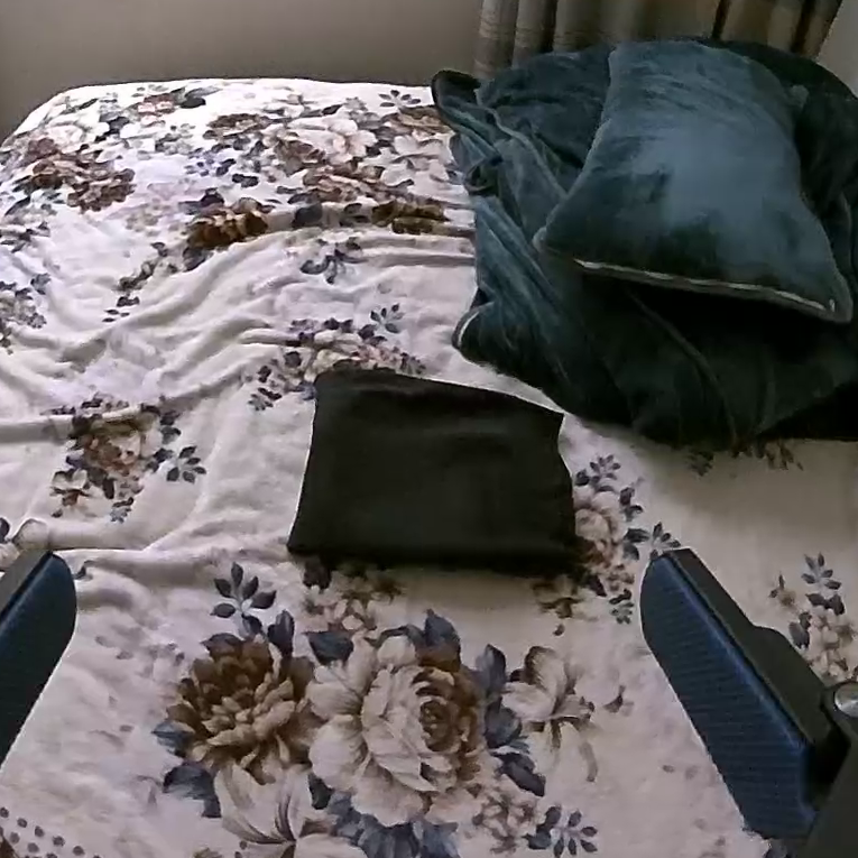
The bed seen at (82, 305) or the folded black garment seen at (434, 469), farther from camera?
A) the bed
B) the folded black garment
A

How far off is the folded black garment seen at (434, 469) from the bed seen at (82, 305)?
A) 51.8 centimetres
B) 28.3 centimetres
A

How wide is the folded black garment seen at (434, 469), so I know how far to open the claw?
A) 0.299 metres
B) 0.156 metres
A

